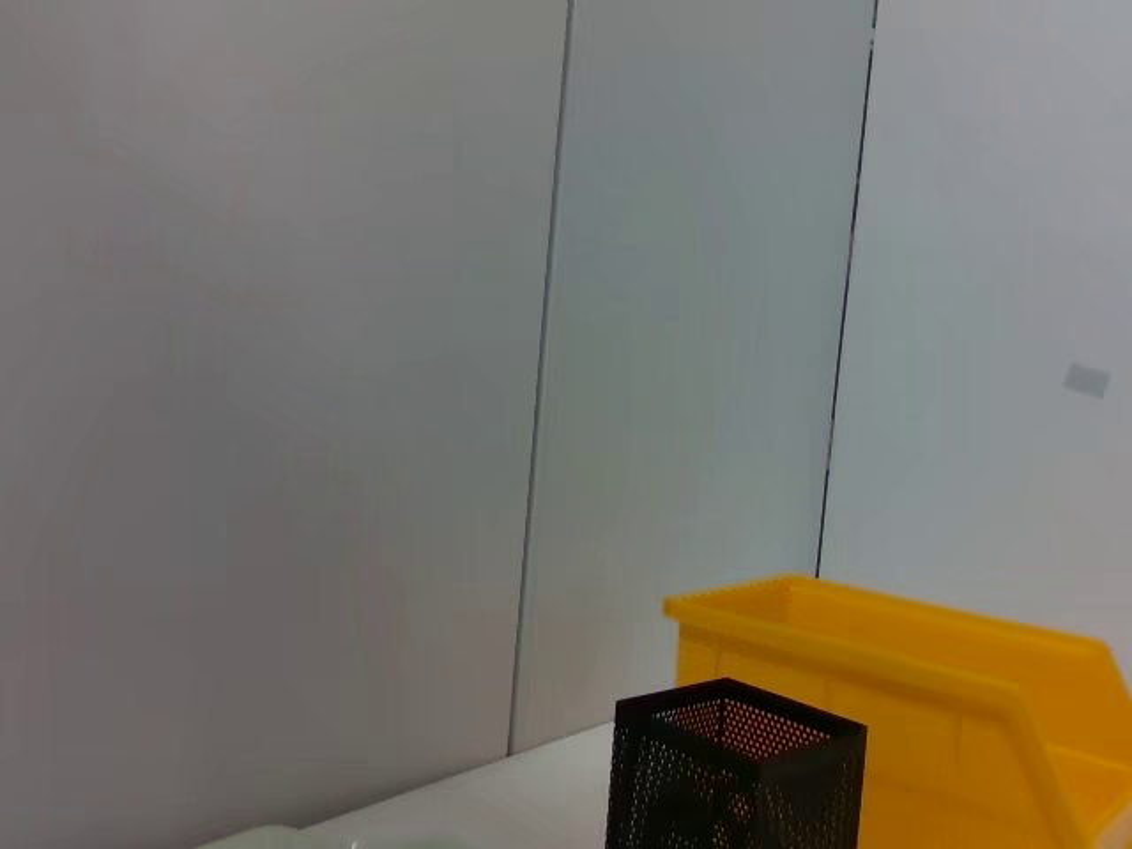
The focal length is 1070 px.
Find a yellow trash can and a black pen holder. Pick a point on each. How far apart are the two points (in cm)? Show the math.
Yellow trash can: pixel (920, 692), depth ≈ 48.9 cm
Black pen holder: pixel (734, 772), depth ≈ 38.6 cm
Offset across the image ≈ 10.1 cm
Depth offset = 48.9 − 38.6 = 10.3 cm
Total distance = √(offset across the image² + depth offset²) = √(10.1² + 10.3²) = 14.4 cm
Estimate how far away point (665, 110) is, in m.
0.71
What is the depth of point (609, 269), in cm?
68.7
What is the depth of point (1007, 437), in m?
0.88
